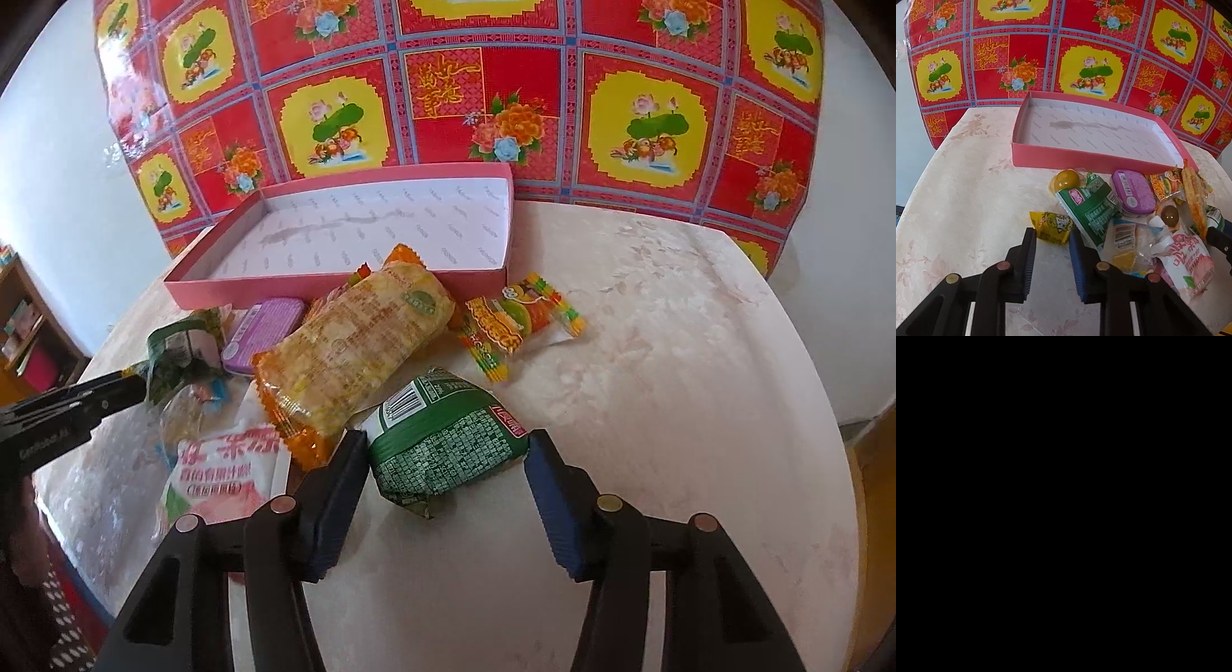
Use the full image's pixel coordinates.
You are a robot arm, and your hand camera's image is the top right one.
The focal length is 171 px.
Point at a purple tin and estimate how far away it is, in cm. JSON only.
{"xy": [1134, 191], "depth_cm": 16.8}
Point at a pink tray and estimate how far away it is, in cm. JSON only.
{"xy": [1086, 159], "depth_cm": 18.7}
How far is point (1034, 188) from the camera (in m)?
0.178
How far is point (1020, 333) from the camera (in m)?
0.091
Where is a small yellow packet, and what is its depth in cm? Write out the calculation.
Position in the image: (1051, 226)
Endpoints: (1046, 242), (1052, 212)
Size in the image = √((1052 - 1046)² + (242 - 212)²) = 31 px
True size ≈ 2.4 cm
Depth = focal length × true size / size in the image = 171 × 2.4 / 31 = 13.2 cm
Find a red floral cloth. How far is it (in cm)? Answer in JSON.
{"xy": [1086, 56], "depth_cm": 21.7}
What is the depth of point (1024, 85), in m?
0.267
